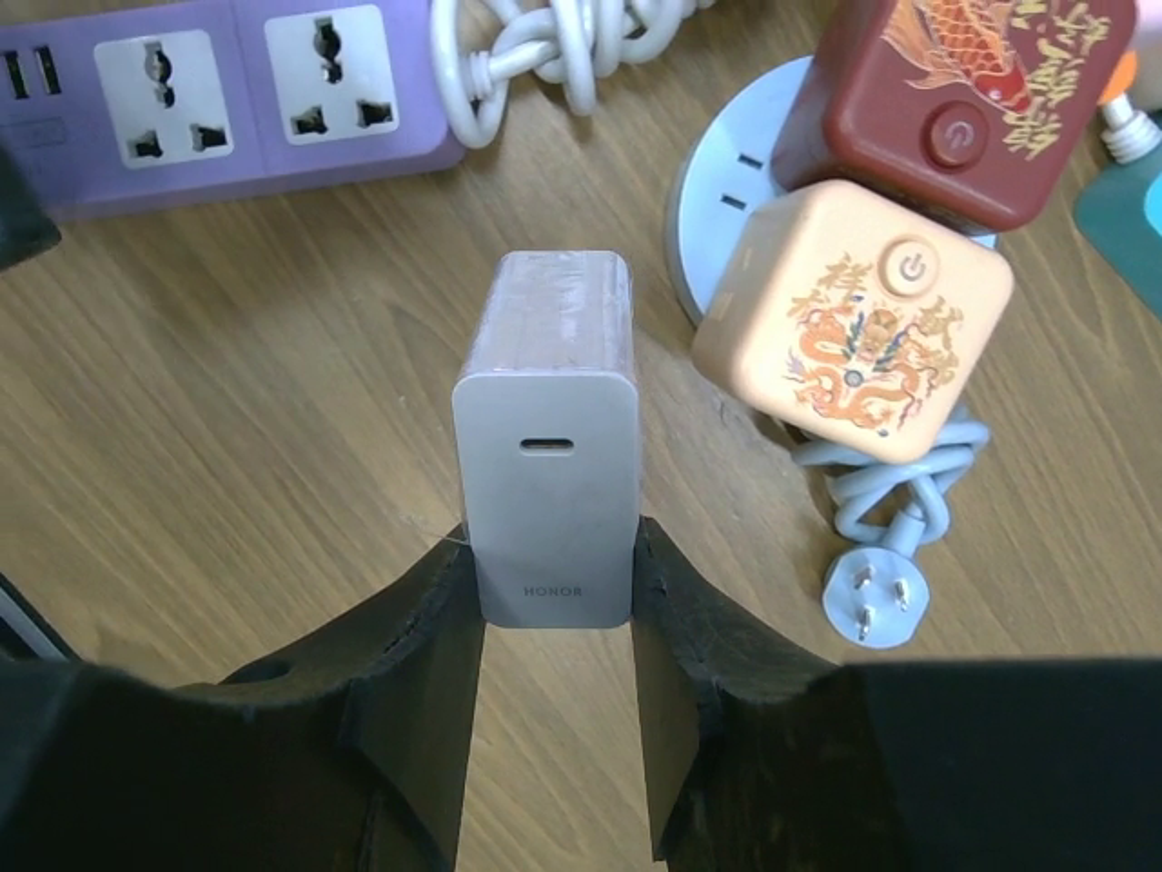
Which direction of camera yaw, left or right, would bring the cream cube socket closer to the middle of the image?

Right

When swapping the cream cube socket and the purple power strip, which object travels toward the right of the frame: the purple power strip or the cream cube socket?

The purple power strip

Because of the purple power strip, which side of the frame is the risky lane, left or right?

Left

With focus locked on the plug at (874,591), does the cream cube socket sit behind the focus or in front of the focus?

In front of the focus

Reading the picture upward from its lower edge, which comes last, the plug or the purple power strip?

The purple power strip

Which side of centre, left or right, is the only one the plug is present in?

Right

